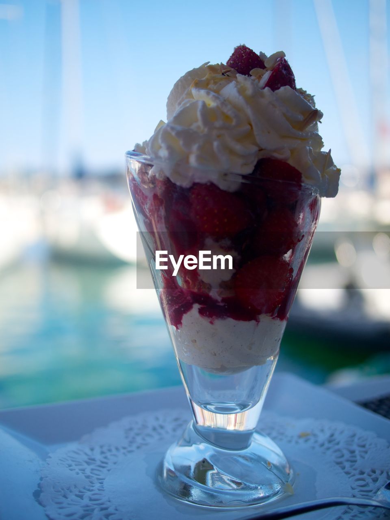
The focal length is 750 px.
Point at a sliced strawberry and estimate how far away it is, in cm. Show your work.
Position in the image: (217, 211)
Opposite edges: (189, 194), (246, 226)
Size in the image = √((246 − 189)² + (226 − 194)²) = 65 px
True size ≈ 3.1 cm
Distance from the camera = focal length × true size ÷ size in the image = 750 × 3.1 ÷ 65 = 35.8 cm
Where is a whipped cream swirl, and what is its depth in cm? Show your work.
Position in the image: (238, 129)
Opposite edges: (160, 122), (321, 139)
Size in the image = √((321 − 160)² + (139 − 122)²) = 162 px
True size ≈ 8.2 cm
Distance from the camera = focal length × true size ÷ size in the image = 750 × 8.2 ÷ 162 = 38.0 cm
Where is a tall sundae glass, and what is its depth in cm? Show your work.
Position in the image: (226, 273)
Opposite edges: (226, 504), (235, 52)
Size in the image = √((235 − 226)² + (504 − 52)²) = 452 px
True size ≈ 23.4 cm
Distance from the camera = focal length × true size ÷ size in the image = 750 × 23.4 ÷ 452 = 38.8 cm
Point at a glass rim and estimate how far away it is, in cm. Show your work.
Position in the image: (224, 175)
Opposite edges: (124, 155), (318, 191)
Size in the image = √((318 − 124)² + (191 − 155)²) = 197 px
True size ≈ 9.8 cm
Distance from the camera = focal length × true size ÷ size in the image = 750 × 9.8 ÷ 197 = 37.3 cm
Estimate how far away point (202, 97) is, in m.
0.391
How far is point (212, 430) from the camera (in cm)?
41.6
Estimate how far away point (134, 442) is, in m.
0.448
